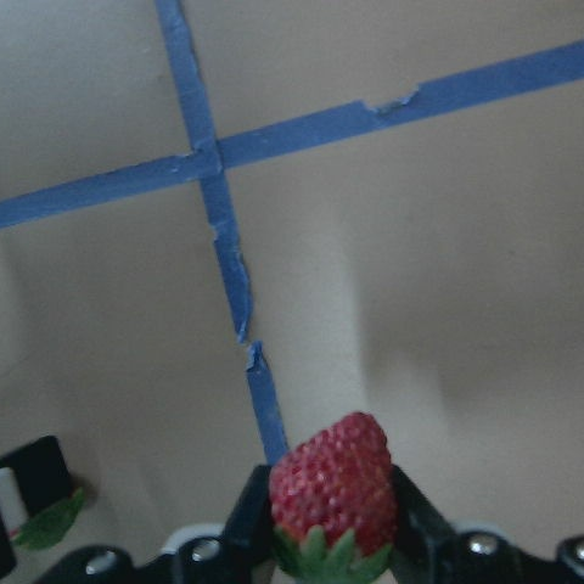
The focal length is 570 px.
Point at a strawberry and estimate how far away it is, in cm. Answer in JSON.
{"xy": [332, 498], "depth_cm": 13.2}
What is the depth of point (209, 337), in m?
0.202
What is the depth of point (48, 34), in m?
0.195
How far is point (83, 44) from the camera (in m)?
0.192
